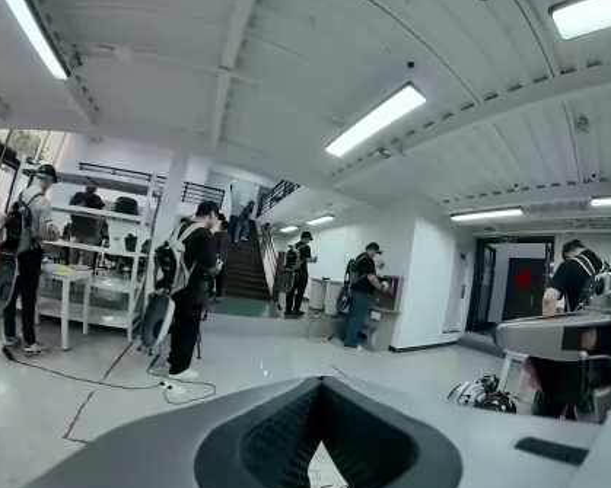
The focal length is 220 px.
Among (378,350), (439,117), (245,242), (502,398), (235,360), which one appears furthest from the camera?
(245,242)

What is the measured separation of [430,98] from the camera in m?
1.699

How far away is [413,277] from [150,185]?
12.939ft

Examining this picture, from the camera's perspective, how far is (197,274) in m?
1.644

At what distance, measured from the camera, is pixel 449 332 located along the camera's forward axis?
12.786ft

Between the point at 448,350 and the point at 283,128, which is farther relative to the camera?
the point at 448,350

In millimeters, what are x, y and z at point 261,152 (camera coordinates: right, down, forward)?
(-689, -1458, 3361)

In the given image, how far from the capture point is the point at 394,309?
10.786 feet

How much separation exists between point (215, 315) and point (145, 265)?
1.219 meters

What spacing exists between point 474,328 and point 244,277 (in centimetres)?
567.3

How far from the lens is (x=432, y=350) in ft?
11.210

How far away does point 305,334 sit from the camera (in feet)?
11.600

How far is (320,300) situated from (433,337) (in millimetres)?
2470

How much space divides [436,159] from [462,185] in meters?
0.879

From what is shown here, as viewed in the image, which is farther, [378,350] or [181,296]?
[378,350]

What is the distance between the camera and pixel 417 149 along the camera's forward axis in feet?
7.333

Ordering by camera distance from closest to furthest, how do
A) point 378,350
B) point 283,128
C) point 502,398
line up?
point 502,398 → point 283,128 → point 378,350

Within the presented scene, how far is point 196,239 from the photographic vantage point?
5.264ft

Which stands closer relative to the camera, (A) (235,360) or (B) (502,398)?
(B) (502,398)

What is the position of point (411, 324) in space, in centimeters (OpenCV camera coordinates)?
(182.0, 134.4, 331.8)

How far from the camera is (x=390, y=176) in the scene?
10.856 feet

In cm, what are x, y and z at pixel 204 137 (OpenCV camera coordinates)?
(-149.0, -160.8, 301.6)

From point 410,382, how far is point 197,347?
2.492 m
